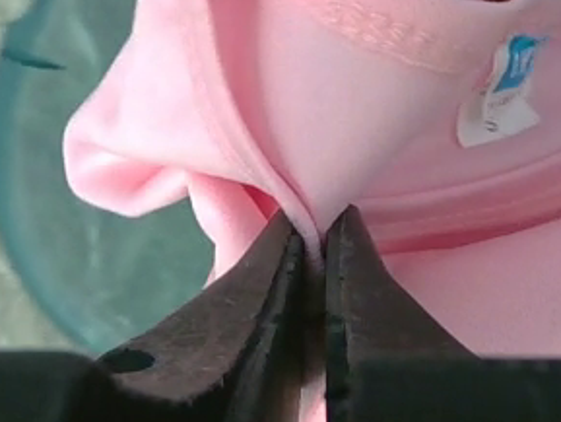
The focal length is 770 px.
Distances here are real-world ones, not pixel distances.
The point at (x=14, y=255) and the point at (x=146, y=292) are 9.1 centimetres apart.
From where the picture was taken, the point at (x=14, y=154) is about 27.3 centimetres away.
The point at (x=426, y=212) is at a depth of 16.0 centimetres.
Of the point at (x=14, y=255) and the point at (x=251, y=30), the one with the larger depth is the point at (x=14, y=255).
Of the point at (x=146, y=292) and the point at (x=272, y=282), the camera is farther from the point at (x=146, y=292).
